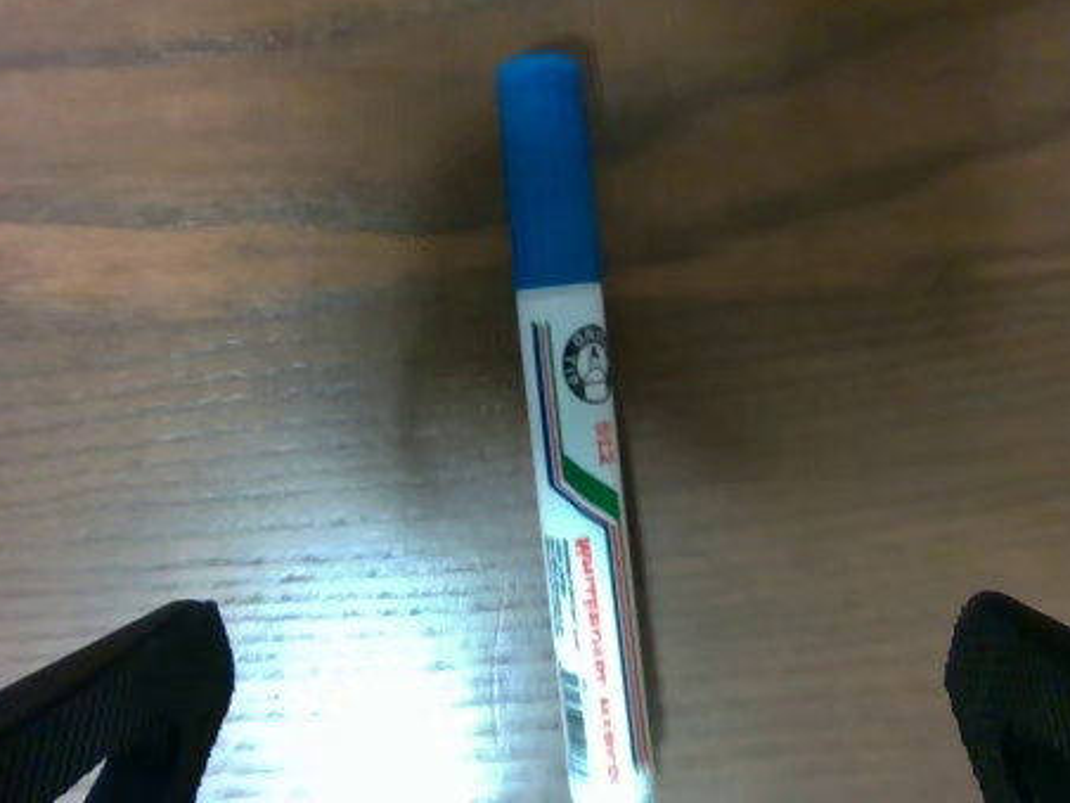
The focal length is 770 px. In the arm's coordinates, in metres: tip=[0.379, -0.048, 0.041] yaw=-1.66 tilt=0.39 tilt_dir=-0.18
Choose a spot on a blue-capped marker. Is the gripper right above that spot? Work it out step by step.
Blue-capped marker: at (548, 148)
Going straight down, the gripper lands at: (572, 569)
Error right in the image ~ -0.004 m
Error up in the image ~ 0.072 m
Image right, in the arm's axes = (cos(yaw), sin(yaw)) = (cos(-1.66), sin(-1.66)) = (-0.089, -0.996)
Image up, in the arm's axes = (-sin(yaw), cos(yaw)) = (0.996, -0.089)
Move = error right * image right + error up * image up = -0.004 * (-0.089, -0.996) + 0.072 * (0.996, -0.089) = (0.072, -0.002) m
Target = tip + move = (0.379, -0.048) + (0.072, -0.002) = (0.451, -0.050) m
Length of the move = sqrt(0.072**2 + (-0.002)**2) = 0.072 m
Lined up (within 0.02 m)? 0.072 >= 0.02, so no
